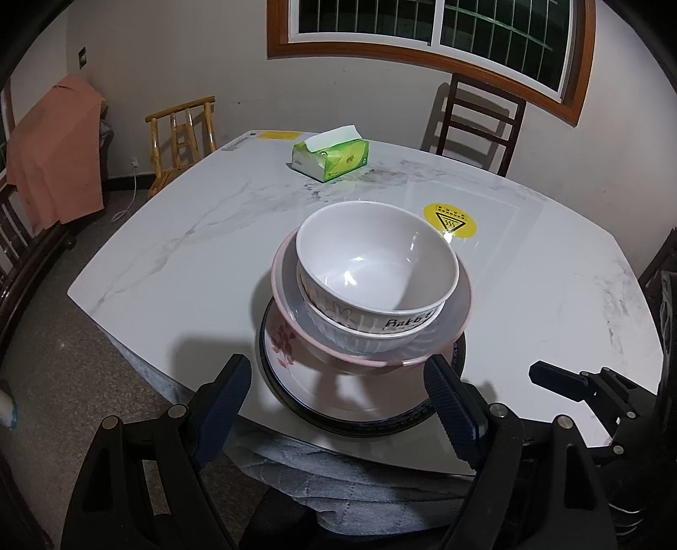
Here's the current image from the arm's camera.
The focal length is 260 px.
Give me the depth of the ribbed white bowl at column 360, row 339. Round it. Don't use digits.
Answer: Sixteen centimetres
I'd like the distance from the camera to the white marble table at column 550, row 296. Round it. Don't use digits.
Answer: Thirty-one centimetres
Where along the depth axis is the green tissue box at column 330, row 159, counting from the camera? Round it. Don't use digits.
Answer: Forty-three centimetres
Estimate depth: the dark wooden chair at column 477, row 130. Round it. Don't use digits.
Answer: Eighty-four centimetres
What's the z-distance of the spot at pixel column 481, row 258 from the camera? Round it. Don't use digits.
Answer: Thirty-five centimetres
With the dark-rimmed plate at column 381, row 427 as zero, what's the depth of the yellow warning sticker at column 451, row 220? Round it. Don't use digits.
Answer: Twenty-three centimetres
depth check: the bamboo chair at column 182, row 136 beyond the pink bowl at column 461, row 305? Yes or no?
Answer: Yes
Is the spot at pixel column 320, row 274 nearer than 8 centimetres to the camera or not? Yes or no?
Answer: No
